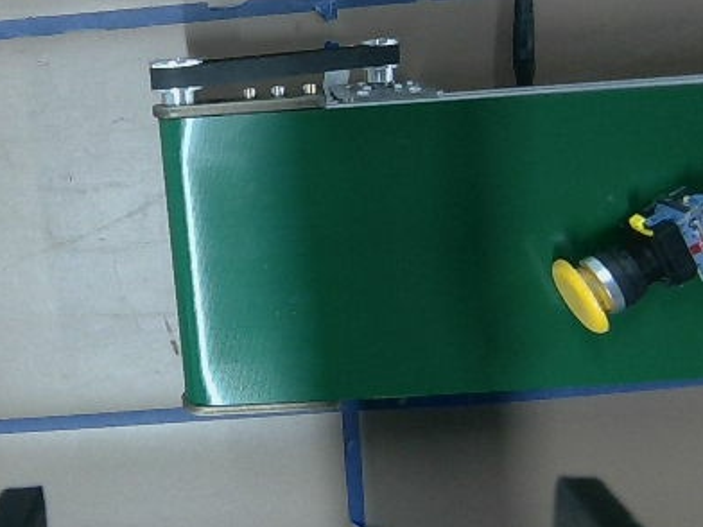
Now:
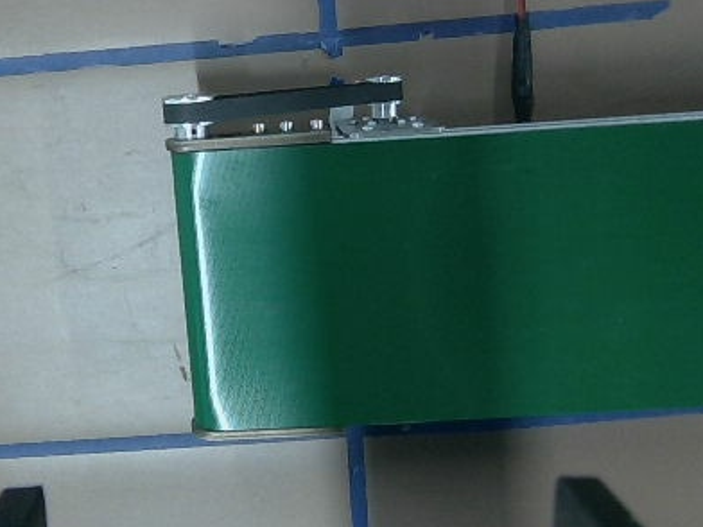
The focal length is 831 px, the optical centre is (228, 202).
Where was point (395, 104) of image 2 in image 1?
[391, 68]
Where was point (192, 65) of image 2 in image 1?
[181, 28]
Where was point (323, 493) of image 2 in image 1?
[318, 468]
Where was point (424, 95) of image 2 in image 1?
[421, 59]
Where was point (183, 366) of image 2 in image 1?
[174, 340]
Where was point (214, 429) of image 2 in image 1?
[205, 404]
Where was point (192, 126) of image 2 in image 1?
[180, 91]
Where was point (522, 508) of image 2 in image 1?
[520, 481]
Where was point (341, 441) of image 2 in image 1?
[335, 415]
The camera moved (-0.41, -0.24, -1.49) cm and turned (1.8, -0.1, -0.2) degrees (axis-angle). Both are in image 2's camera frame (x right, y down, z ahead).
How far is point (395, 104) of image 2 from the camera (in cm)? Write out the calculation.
In image 1: (391, 68)
Lens distortion: small
With the camera's turn undone = (391, 68) rotated by (-1.8, 0.1, 0.2) degrees = (392, 95)
Shift in y = 95 − 104 = -9 px, too small to triangulate
Depth by eye ≈ 43.1 cm
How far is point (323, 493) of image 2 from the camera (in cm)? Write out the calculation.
In image 1: (318, 468)
Lens distortion: small
With the camera's turn undone = (318, 468) rotated by (-1.8, 0.1, 0.2) degrees = (319, 497)
Shift in x = 319 − 323 = -4 px, too small to triangulate
Depth by eye ≈ 52.5 cm
